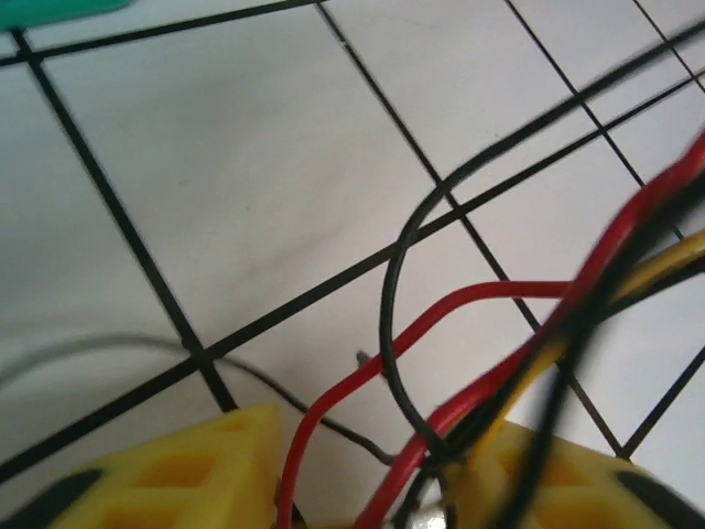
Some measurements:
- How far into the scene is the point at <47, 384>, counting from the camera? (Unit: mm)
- 100 mm.
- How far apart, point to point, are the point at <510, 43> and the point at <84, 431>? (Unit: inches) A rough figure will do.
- 9 in.
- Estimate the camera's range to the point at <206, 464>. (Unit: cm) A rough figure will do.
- 7 cm.
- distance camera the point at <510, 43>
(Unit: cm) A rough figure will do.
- 20 cm.
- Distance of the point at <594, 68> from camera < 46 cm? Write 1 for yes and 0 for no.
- 1
